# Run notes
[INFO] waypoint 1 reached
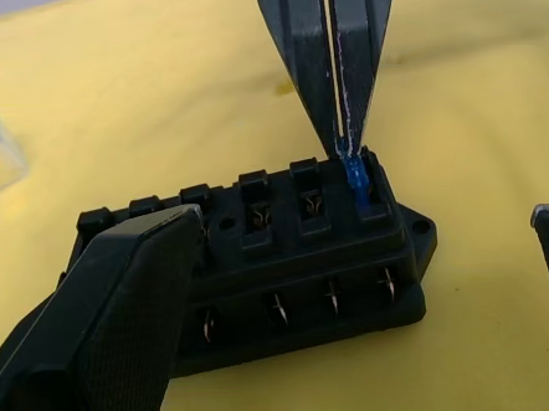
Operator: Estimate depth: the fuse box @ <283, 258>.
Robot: 0.122 m
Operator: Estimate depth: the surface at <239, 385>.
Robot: 0.132 m
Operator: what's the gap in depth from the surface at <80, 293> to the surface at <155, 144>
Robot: 0.156 m
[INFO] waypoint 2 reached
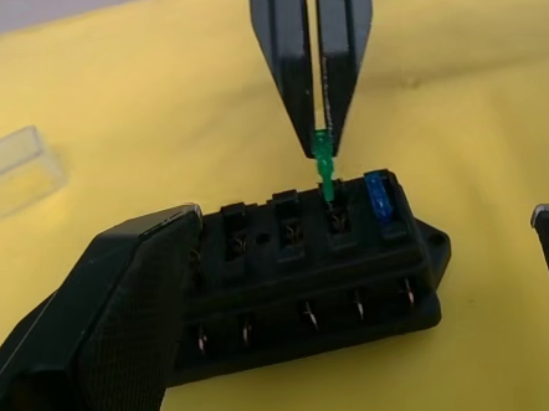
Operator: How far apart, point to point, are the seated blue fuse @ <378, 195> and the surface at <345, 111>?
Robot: 0.027 m
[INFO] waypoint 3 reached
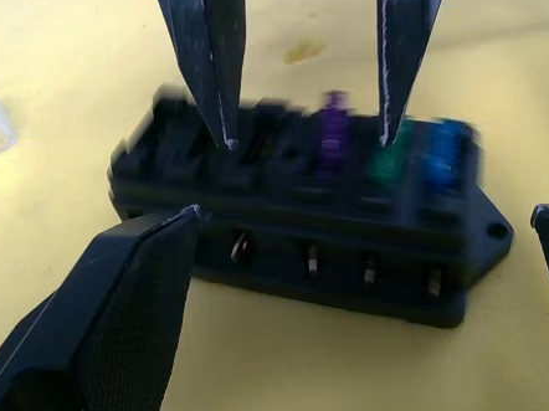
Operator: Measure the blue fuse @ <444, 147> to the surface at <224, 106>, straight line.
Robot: 0.054 m
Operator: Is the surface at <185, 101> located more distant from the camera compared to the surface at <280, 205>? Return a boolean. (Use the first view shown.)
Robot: true
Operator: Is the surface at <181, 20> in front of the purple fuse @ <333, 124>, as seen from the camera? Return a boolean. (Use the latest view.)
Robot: true
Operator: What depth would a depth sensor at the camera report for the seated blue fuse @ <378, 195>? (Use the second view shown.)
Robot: 0.141 m
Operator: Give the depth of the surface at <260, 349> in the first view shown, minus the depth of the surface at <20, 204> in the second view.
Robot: -0.114 m
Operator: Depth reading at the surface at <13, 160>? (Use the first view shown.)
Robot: 0.231 m
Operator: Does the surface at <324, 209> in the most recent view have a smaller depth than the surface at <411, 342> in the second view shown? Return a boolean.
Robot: true
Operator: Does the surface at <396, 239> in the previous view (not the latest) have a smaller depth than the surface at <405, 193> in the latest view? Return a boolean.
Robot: false
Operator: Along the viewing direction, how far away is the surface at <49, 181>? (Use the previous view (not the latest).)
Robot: 0.248 m
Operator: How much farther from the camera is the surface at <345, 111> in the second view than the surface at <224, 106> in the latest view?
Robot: 0.027 m
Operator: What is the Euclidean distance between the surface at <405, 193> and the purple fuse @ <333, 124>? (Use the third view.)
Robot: 0.028 m
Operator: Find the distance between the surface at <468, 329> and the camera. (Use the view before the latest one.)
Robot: 0.140 m
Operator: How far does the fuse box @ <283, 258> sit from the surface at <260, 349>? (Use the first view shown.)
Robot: 0.028 m
